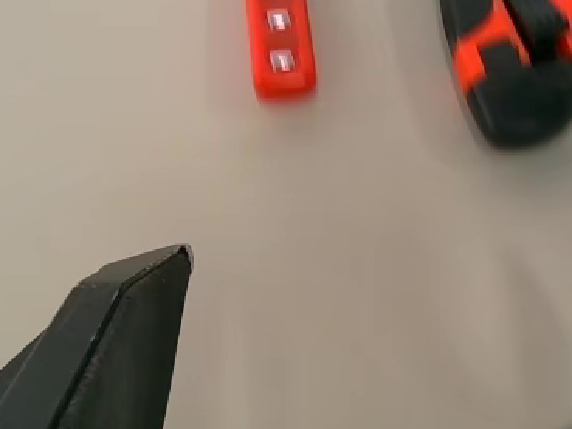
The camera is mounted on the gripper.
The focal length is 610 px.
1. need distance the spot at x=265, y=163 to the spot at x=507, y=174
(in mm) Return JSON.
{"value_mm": 63}
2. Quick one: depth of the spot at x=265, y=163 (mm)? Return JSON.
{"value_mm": 161}
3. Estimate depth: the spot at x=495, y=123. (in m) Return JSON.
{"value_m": 0.152}
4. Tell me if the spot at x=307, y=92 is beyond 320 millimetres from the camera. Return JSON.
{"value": false}
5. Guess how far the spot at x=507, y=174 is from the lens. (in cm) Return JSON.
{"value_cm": 15.5}
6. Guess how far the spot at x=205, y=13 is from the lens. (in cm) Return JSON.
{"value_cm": 17.9}
